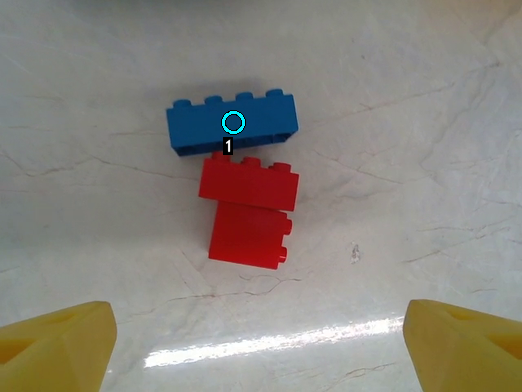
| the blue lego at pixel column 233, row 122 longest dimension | 64 mm |
